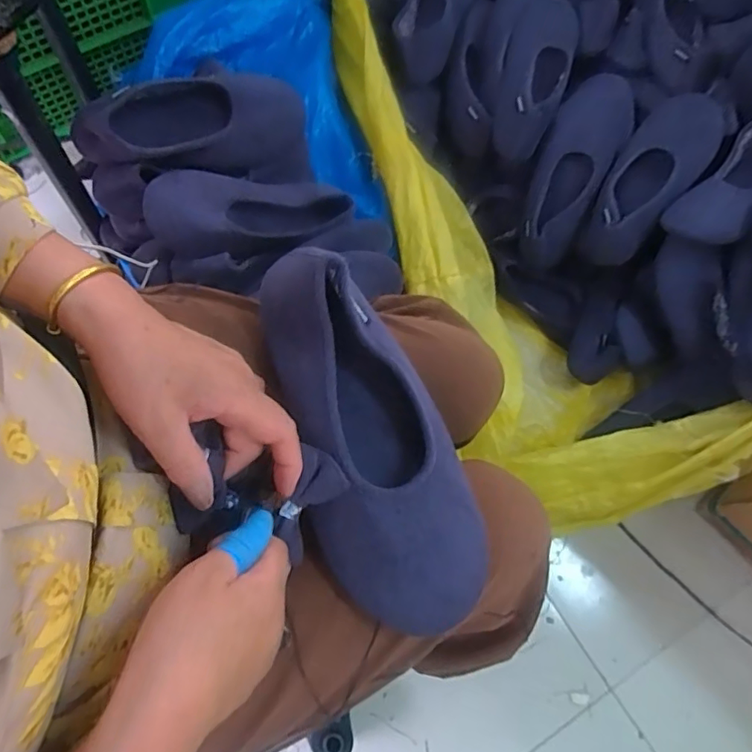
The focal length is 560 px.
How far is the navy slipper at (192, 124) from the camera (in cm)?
63.1
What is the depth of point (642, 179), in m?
0.775
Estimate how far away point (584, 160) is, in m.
0.799
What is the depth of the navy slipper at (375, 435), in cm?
35.4
